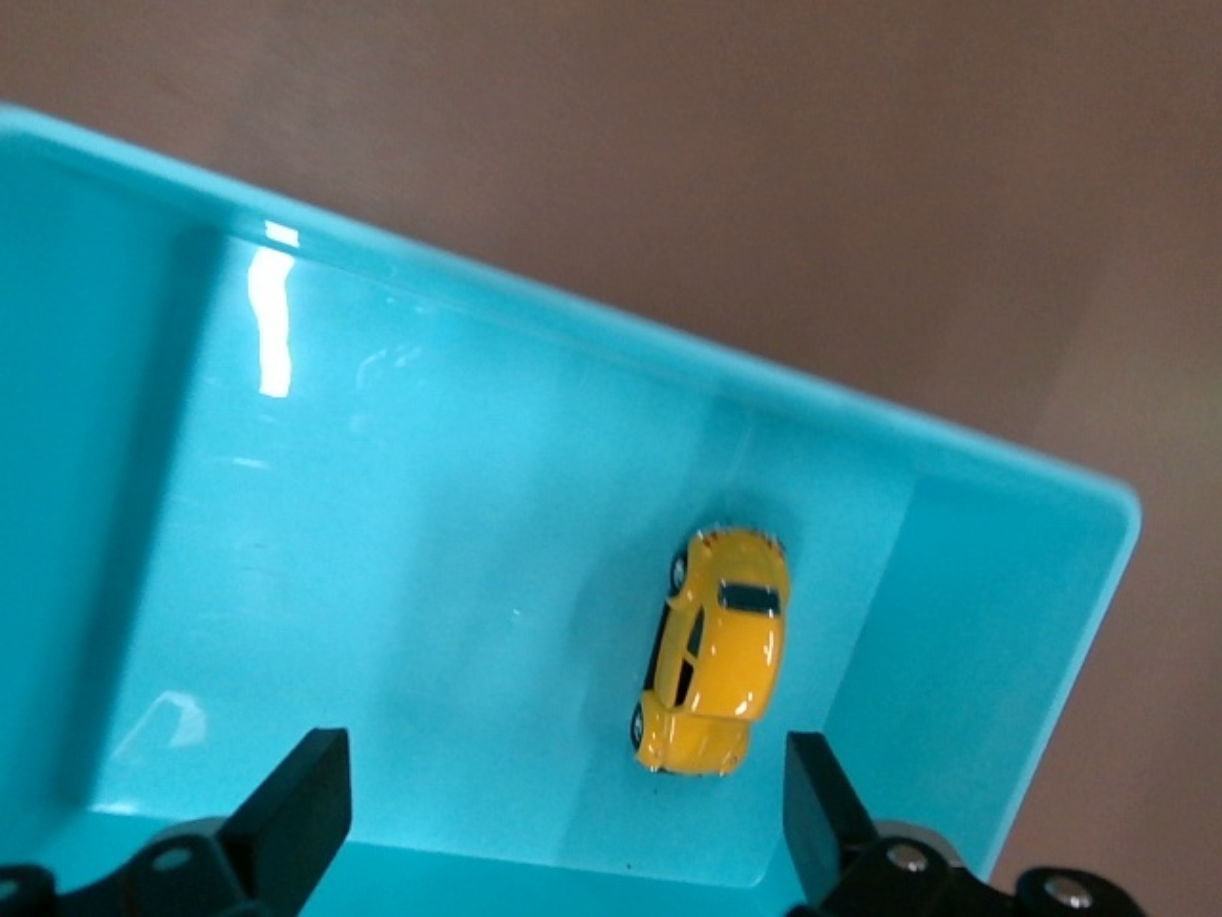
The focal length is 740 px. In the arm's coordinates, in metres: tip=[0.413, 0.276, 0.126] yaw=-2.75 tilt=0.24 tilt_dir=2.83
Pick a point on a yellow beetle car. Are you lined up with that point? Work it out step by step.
Yellow beetle car: at (715, 663)
Going straight down, the gripper lands at: (527, 547)
Offset right in the image ≈ 0.065 m
Offset up in the image ≈ -0.037 m
Image right, in the arm's axes = (cos(yaw), sin(yaw)) = (cos(-2.75), sin(-2.75)) = (-0.924, -0.382)
Image up, in the arm's axes = (-sin(yaw), cos(yaw)) = (0.382, -0.924)
Move = offset right × image right + offset up × image up = 0.065 × (-0.924, -0.382) + (-0.037) × (0.382, -0.924) = (-0.074, 0.009) m
New position = tip + move = (0.413, 0.276) + (-0.074, 0.009) = (0.339, 0.285) m
Length of the move = √((-0.074)² + 0.009²) = 0.075 m
Lined up (within 0.02 m)? 0.075 ≥ 0.02, so no
